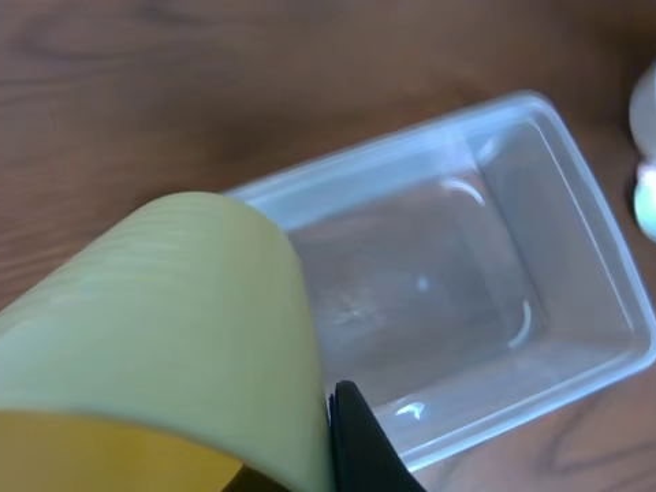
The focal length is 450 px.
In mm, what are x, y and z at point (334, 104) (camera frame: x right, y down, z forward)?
(5, -121, 379)

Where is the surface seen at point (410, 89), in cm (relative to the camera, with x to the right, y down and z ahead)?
(7.1, -13.6, 38.8)

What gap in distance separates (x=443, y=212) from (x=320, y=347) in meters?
0.150

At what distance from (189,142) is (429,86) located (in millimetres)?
212

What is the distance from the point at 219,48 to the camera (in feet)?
1.240

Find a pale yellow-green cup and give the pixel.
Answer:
[148, 343]

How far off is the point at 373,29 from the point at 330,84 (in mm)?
67

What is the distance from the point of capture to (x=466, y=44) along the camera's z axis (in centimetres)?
40.0

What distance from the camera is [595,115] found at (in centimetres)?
40.2

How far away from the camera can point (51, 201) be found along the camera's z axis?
13.59 inches

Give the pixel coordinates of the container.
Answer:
(611, 275)

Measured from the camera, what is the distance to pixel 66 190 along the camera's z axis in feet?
1.140

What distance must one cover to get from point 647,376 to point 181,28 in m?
0.487

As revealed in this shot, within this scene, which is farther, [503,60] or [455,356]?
[503,60]

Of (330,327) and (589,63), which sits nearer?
(330,327)

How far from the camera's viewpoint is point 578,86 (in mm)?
404

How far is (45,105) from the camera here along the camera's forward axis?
1.170 ft

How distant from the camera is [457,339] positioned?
1.173 feet

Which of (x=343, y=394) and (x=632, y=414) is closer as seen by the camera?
(x=343, y=394)
